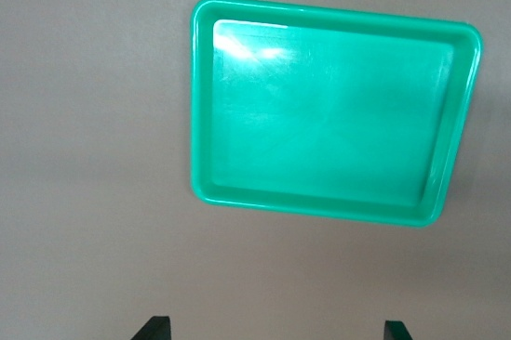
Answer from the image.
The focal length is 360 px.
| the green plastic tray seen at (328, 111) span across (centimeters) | 33.6 |
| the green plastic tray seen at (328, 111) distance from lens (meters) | 0.465 |
